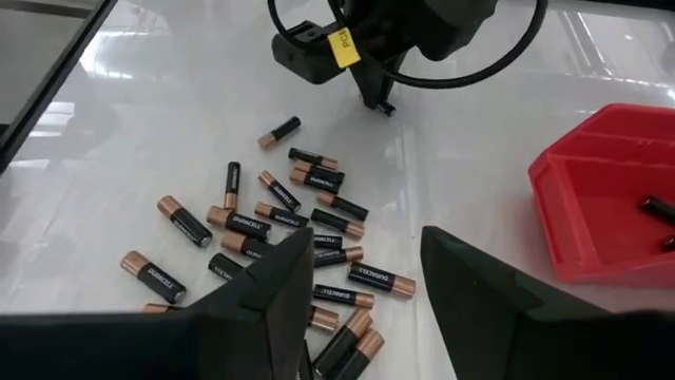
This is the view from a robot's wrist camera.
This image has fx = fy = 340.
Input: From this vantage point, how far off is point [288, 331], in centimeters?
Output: Approx. 7.3 centimeters
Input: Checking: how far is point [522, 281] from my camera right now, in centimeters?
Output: Approx. 6.9 centimeters
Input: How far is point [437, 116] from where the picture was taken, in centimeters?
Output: Approx. 34.4 centimeters
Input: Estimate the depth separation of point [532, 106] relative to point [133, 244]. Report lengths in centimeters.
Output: Approx. 10.7 centimeters
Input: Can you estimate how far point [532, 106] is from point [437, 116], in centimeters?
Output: Approx. 11.0 centimeters
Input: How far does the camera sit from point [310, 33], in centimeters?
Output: Approx. 24.8 centimeters
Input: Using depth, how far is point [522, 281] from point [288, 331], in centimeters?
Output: Approx. 5.0 centimeters
